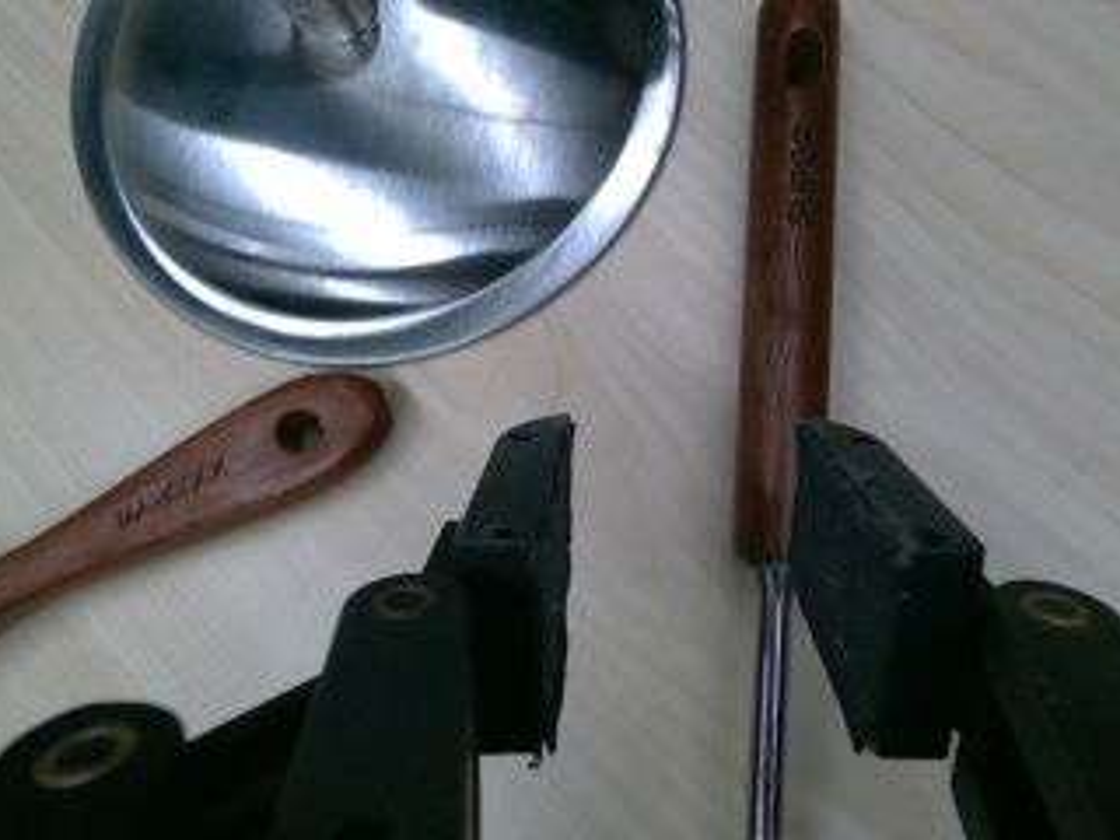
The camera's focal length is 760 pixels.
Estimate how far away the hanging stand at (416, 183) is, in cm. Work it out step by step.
True span ~ 13.6 cm
Opposite edges: (85, 183), (652, 183)
Apparent span = 652 - 85 = 567 px
Depth = focal length * true span / apparent span = 760 * 13.6 / 567 = 18.2 cm
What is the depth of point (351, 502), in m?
0.167
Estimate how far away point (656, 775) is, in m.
0.154
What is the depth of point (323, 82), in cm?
17.6
